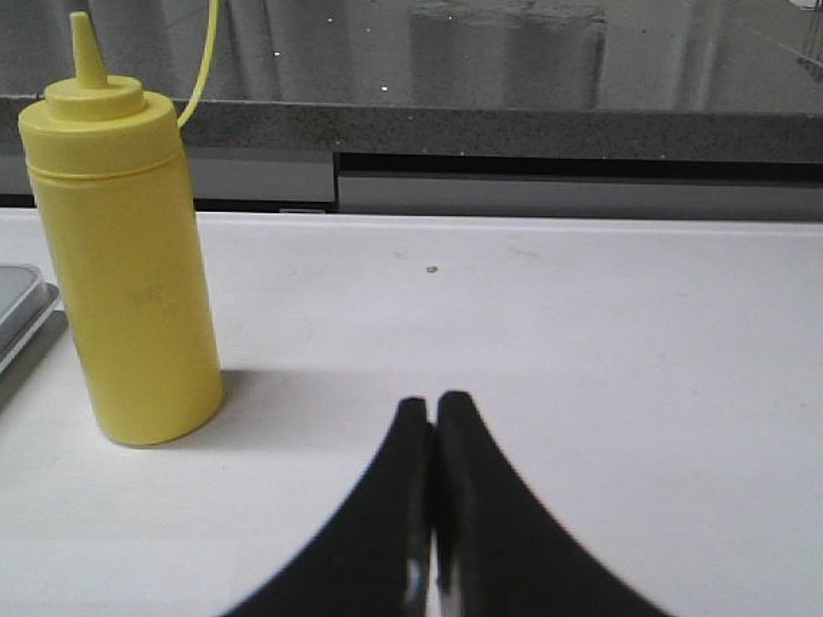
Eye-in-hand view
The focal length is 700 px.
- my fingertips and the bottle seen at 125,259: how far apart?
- 9.1 in
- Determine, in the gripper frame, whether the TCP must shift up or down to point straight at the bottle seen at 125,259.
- down
